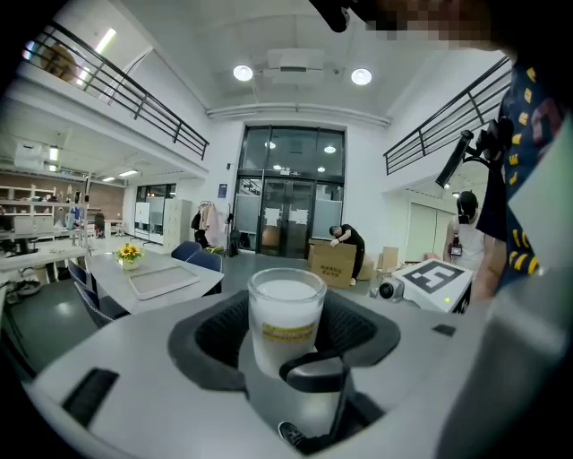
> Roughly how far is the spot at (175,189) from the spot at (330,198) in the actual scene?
It's about 5.574 m.
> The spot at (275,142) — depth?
Depth: 4.248 m.
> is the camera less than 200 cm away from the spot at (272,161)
no
